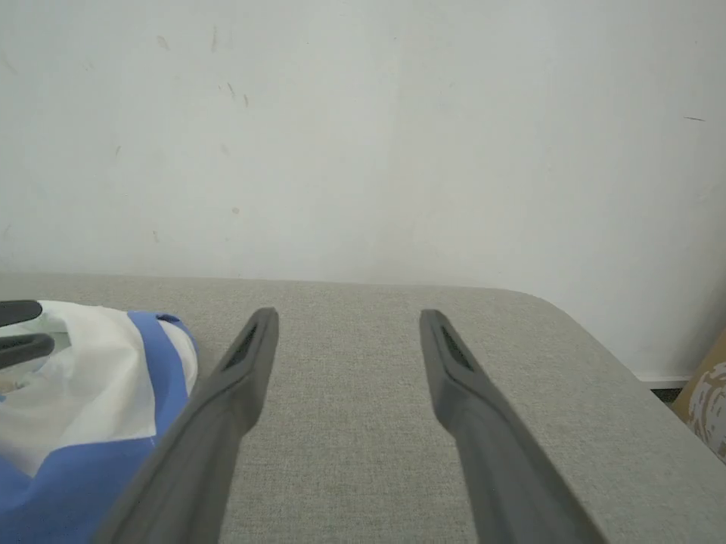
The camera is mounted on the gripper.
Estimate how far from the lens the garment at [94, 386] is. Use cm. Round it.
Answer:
about 18 centimeters
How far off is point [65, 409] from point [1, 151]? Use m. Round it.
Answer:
about 0.52 meters
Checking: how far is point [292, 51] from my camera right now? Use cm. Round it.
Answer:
about 45 centimeters
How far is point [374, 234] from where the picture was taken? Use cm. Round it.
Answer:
about 58 centimeters
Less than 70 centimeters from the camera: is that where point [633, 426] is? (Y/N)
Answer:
Y
